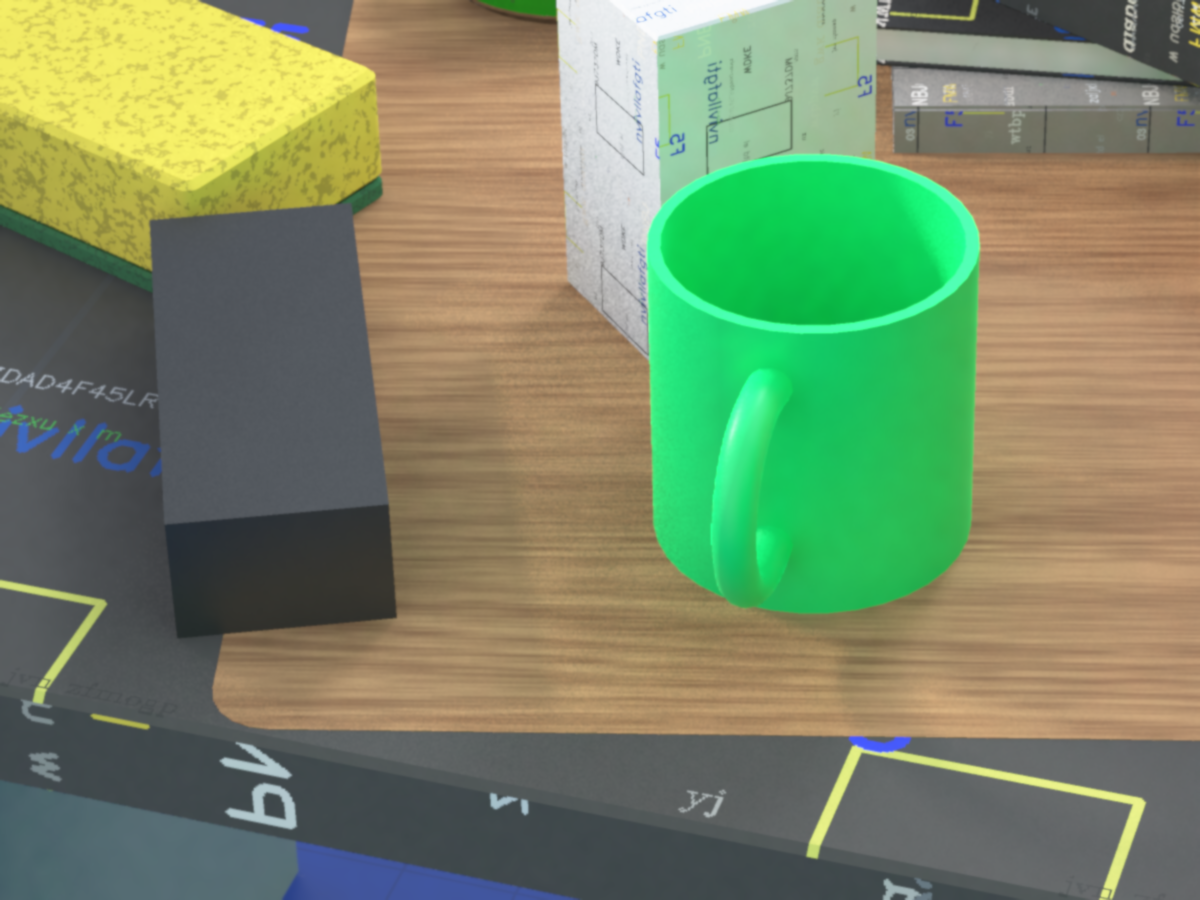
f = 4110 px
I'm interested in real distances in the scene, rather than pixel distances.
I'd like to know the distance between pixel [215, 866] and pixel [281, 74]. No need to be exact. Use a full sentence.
The vector from pixel [215, 866] to pixel [281, 74] has a length of 80 cm.
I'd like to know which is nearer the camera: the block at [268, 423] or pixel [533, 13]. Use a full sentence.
Looking at the block at [268, 423] and pixel [533, 13], the camera sits closer to the block at [268, 423].
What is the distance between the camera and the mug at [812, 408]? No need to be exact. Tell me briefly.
The mug at [812, 408] is at a depth of 91 cm.
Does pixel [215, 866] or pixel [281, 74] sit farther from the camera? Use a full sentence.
When pixel [215, 866] and pixel [281, 74] are compared by camera distance, the farther is pixel [215, 866].
